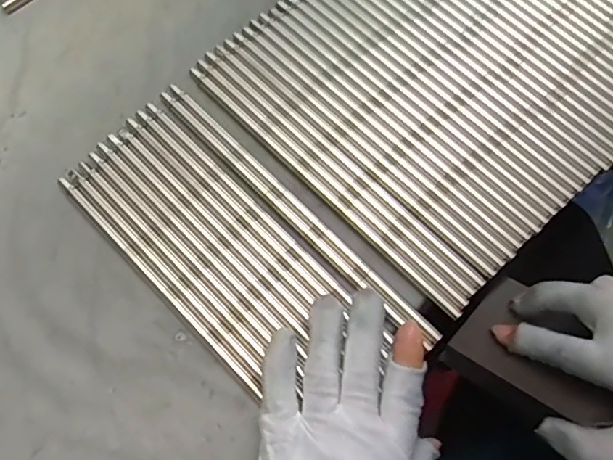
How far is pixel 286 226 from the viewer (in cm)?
31.2

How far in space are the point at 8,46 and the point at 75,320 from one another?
0.193m

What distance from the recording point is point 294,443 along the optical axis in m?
0.255

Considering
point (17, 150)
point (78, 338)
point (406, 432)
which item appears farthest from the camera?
point (17, 150)

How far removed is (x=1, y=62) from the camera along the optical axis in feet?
1.125

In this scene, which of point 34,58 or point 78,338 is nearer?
point 78,338

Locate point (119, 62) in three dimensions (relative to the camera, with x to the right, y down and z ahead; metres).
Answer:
(-0.125, -0.111, 0.348)

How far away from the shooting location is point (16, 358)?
287 millimetres

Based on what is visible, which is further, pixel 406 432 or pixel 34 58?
pixel 34 58

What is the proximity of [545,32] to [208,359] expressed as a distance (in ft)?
1.010

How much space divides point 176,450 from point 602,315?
241 mm

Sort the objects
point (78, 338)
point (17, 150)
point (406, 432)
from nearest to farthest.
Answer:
point (406, 432) → point (78, 338) → point (17, 150)

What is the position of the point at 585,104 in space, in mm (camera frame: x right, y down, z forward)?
(179, -81, 349)

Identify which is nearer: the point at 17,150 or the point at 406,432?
the point at 406,432

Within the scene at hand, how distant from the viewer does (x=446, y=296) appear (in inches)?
11.97

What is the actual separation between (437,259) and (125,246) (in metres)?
0.181

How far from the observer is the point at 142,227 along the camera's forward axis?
30.9 cm

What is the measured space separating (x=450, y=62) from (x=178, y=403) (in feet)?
0.892

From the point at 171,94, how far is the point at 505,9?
235 mm

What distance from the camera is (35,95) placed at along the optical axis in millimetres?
336

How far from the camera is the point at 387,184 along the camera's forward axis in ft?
1.062

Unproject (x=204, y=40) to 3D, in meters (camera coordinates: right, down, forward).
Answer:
(-0.069, -0.128, 0.357)

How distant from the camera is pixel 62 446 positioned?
275 mm
